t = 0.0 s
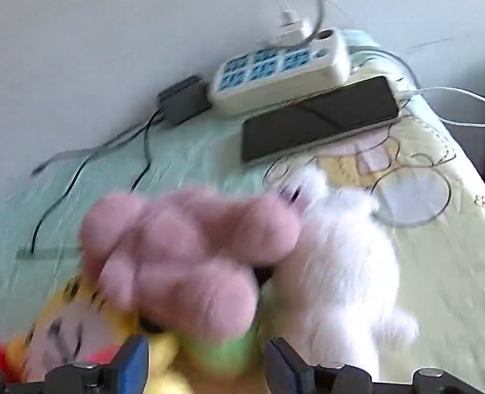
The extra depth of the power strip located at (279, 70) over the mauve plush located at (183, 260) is 0.254 m.
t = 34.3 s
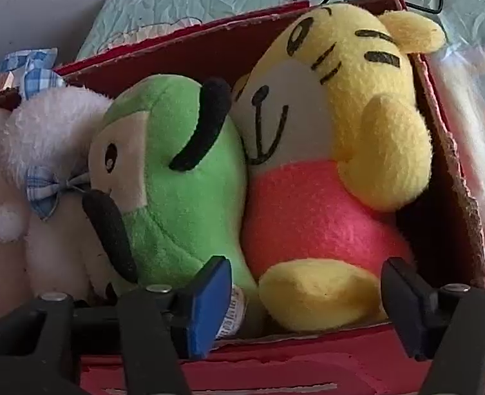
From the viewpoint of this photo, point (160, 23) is 0.563 m away.
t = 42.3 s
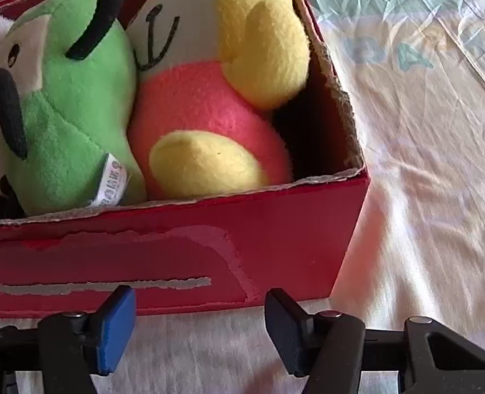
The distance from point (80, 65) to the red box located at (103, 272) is 0.094 m.
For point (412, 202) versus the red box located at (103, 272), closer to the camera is the red box located at (103, 272).
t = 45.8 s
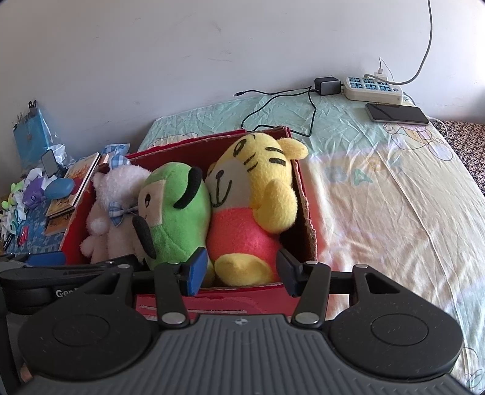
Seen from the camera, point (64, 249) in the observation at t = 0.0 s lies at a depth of 0.511 m.
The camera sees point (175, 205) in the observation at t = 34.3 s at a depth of 0.186 m.
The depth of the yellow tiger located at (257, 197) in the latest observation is 0.200 m.
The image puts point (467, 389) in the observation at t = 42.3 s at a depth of 0.060 m.
